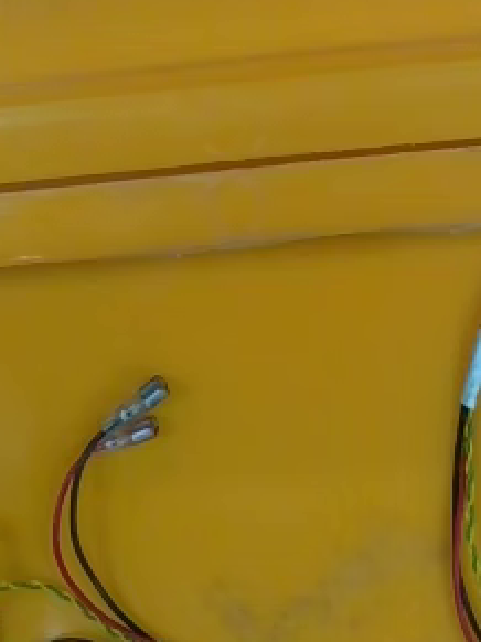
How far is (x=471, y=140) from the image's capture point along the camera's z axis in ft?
0.565

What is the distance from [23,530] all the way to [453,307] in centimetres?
14.9

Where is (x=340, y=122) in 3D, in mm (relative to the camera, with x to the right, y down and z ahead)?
(20, -39, 172)

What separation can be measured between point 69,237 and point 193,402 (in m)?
0.089

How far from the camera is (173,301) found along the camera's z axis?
0.819ft

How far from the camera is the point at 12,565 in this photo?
0.276 meters

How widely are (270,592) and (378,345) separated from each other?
88 mm

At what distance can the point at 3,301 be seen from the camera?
0.252 meters

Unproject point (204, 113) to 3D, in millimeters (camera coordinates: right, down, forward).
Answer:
(-7, -40, 173)

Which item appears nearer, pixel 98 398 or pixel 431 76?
pixel 431 76

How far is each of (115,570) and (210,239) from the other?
0.454 feet

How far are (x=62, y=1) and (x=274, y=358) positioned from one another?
11.1 cm

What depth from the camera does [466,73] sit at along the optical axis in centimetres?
16.8

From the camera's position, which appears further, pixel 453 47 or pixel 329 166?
pixel 453 47

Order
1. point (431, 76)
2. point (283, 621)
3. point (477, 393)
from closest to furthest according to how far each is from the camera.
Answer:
1. point (431, 76)
2. point (477, 393)
3. point (283, 621)

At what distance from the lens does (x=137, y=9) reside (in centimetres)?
22.8

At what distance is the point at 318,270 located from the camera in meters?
0.245

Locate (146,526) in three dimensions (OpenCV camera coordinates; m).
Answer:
(-0.029, 0.064, 0.270)

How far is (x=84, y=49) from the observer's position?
0.758ft

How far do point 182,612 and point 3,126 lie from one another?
170 mm

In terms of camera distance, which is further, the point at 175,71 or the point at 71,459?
the point at 71,459

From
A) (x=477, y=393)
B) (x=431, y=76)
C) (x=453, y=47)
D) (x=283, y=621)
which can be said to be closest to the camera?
(x=431, y=76)

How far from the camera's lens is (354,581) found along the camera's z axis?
27.2 centimetres
